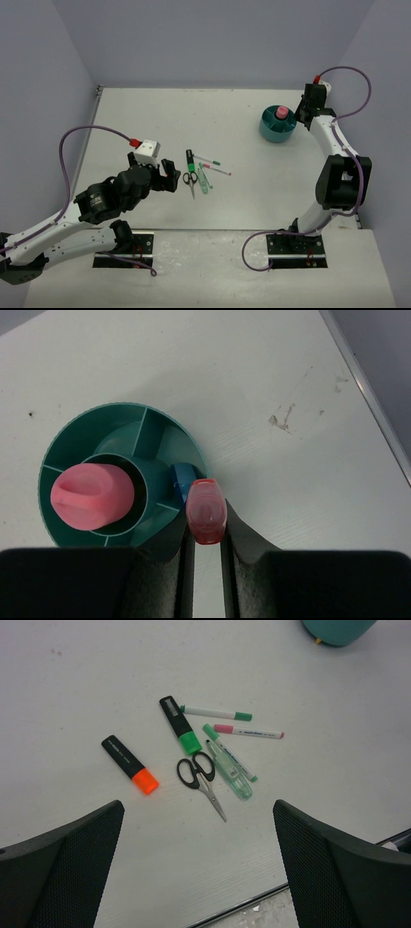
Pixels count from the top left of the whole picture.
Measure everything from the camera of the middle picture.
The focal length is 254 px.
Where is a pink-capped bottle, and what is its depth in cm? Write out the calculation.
Pixel: (92, 496)
Endpoints: (79, 464), (105, 525)
Apparent span = sqrt((105 - 79)**2 + (525 - 464)**2) = 66 px
True span ~ 4.1 cm
Depth = focal length * true span / apparent span = 254 * 4.1 / 66 = 15.8 cm
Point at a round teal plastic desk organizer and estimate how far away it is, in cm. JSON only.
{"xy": [70, 428], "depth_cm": 22.0}
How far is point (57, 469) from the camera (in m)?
0.21
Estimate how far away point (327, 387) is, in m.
0.29
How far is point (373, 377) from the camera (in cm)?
29.6
